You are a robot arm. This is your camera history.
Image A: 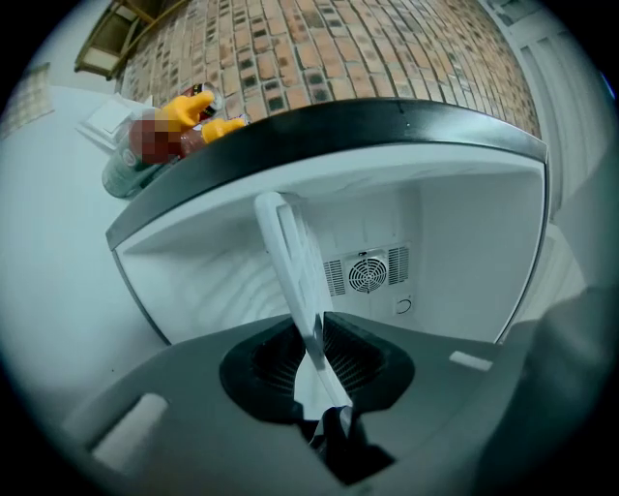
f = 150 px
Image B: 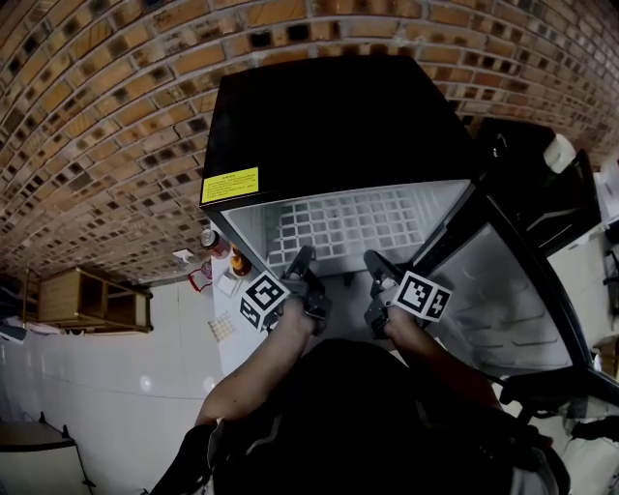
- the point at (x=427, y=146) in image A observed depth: 0.045 meters
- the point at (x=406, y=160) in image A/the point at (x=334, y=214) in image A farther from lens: The point at (x=334, y=214) in image A
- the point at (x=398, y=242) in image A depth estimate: 0.270 meters
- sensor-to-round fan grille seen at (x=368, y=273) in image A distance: 0.295 meters
